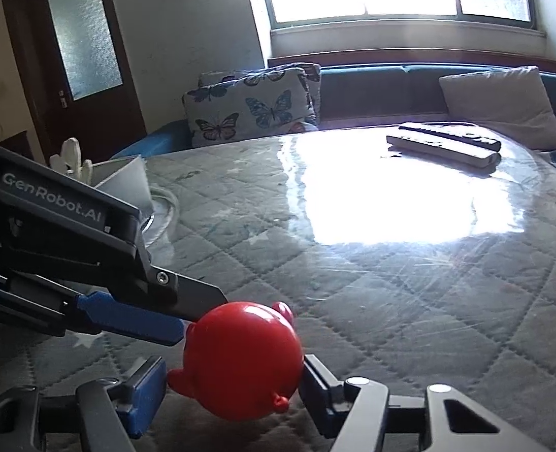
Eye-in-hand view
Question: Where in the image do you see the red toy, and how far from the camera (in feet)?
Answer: (241, 360), 0.4 feet

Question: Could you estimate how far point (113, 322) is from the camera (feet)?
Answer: 0.5 feet

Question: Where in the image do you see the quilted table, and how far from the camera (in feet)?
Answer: (460, 302), 0.7 feet

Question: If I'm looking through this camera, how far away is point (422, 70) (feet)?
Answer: 5.6 feet

